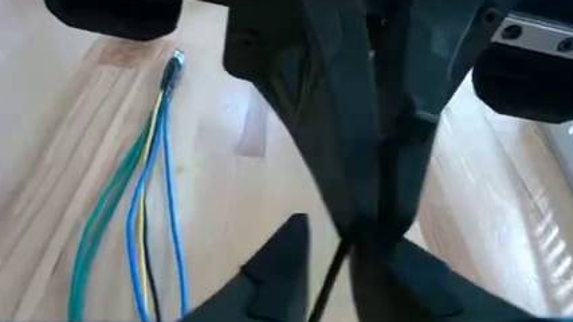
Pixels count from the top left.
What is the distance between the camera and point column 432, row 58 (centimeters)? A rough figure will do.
9
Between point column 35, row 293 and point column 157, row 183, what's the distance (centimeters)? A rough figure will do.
8
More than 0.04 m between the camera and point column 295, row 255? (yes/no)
Yes
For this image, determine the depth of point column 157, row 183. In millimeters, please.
242
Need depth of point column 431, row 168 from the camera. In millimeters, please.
296
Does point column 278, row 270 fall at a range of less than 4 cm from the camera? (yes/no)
No
